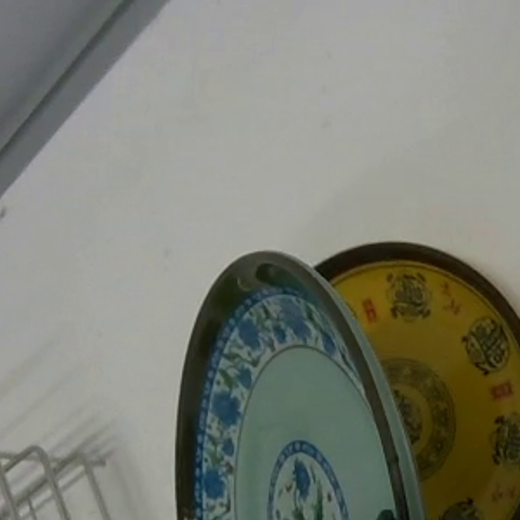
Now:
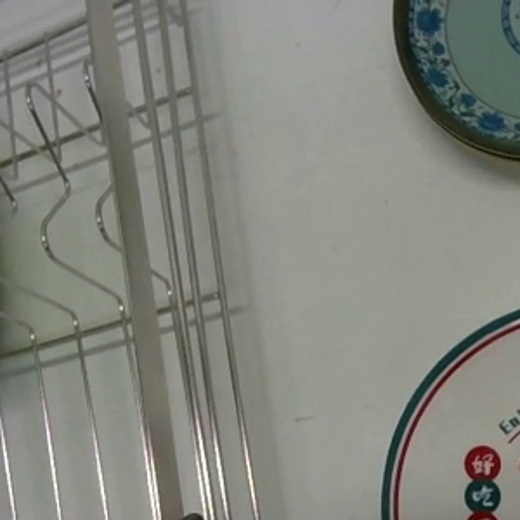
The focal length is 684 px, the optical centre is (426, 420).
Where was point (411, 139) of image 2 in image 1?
out of view
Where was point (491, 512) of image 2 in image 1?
out of view
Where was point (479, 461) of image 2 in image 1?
out of view
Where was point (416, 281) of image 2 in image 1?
out of view
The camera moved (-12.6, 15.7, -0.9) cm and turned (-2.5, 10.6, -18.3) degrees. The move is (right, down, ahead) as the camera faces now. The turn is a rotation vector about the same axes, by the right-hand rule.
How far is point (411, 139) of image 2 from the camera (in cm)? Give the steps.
In image 1: out of view, so can't triangulate
Depth by eye ≈ 32.6 cm
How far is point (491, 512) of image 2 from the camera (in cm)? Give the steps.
In image 1: out of view, so can't triangulate
Depth by eye ≈ 30.2 cm
